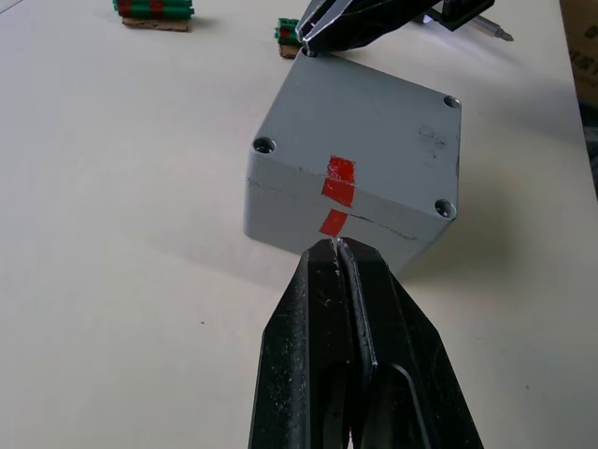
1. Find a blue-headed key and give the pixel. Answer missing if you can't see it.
missing
2. The point at <245, 239> or the point at <206, 334>, which one's closer?
The point at <206, 334>.
3. Do you have the box in sight? (yes/no)
Yes.
4. Point to the lid. Answer missing if you can't see it.
<375, 122>
5. Need depth of the point at <60, 277> from the camera. [inches]
5.9in.
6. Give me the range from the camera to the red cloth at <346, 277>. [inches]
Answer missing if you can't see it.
missing
